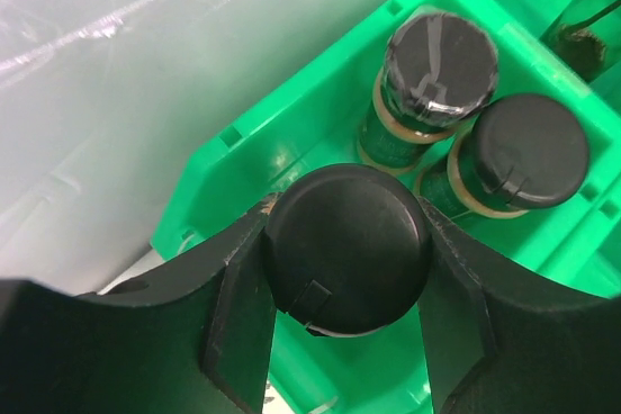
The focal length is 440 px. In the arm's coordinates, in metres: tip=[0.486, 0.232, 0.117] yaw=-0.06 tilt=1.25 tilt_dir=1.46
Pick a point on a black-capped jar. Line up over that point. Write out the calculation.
Black-capped jar: pixel (521, 161)
Where the gripper would land: (347, 207)
Error right in the picture ≈ 0.055 m
Error up in the picture ≈ 0.013 m
Picture right, in the arm's axes = (cos(yaw), sin(yaw)) = (cos(-0.06), sin(-0.06)) = (0.998, -0.060)
Picture up, in the arm's axes = (-sin(yaw), cos(yaw)) = (0.060, 0.998)
Move = error right × picture right + error up × picture up = 0.055 × (0.998, -0.060) + 0.013 × (0.060, 0.998) = (0.056, 0.010) m
Target = tip + move = (0.486, 0.232) + (0.056, 0.010) = (0.542, 0.242) m
Length of the move = √(0.056² + 0.010²) = 0.057 m
Lined up to begin with (within 0.02 m)? 0.057 ≥ 0.02, so no
